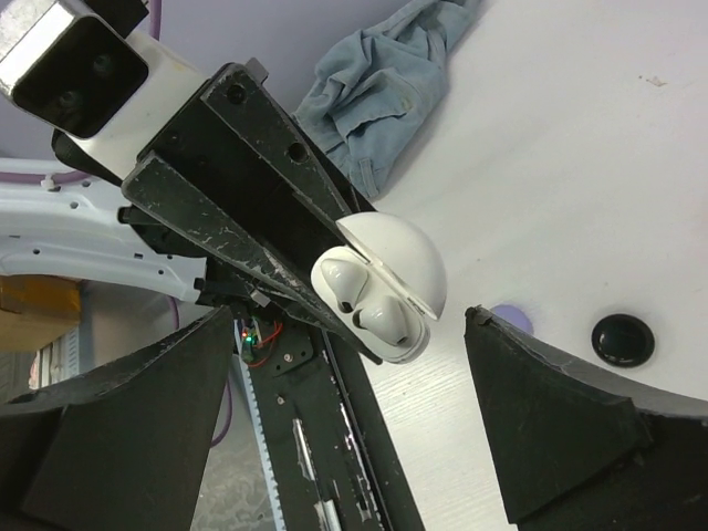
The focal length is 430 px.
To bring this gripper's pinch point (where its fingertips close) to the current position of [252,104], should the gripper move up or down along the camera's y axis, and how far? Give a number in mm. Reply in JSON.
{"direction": "up", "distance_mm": 81}

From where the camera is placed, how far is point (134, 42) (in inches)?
6.64

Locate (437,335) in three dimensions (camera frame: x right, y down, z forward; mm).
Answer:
(93, 76, 479)

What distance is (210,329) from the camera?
0.124 m

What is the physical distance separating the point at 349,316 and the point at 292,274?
3.5 centimetres

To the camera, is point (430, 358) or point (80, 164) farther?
point (430, 358)

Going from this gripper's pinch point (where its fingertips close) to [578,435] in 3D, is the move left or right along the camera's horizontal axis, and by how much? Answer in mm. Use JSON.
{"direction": "right", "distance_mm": 41}

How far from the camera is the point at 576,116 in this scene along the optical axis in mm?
487

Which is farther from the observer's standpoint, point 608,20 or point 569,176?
point 608,20

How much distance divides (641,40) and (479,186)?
238 millimetres

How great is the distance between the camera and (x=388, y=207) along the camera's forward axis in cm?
56.4

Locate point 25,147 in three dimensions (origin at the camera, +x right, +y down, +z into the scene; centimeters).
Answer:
(-45.2, -16.4, 58.9)

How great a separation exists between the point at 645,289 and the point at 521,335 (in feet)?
1.209

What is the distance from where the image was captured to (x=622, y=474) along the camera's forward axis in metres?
0.064

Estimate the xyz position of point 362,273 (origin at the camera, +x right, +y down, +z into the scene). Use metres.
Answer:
(0.003, 0.002, 0.142)

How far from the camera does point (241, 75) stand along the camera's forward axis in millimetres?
167

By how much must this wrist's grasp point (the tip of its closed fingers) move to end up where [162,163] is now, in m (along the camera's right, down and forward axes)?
(-0.072, -0.057, 0.016)

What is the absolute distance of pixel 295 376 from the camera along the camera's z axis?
1.770 ft

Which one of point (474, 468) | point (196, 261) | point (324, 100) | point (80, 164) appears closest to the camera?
point (80, 164)

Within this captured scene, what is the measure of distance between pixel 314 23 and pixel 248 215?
1.702 feet

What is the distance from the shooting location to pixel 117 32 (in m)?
0.161

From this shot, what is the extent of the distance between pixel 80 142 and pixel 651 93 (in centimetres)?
53.2

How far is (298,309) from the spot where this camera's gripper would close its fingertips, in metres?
0.067

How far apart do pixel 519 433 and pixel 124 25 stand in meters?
0.192

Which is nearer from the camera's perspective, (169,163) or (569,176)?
(169,163)

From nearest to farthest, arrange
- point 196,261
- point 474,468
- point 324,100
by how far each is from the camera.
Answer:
point 474,468, point 196,261, point 324,100

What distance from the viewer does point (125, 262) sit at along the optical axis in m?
0.427
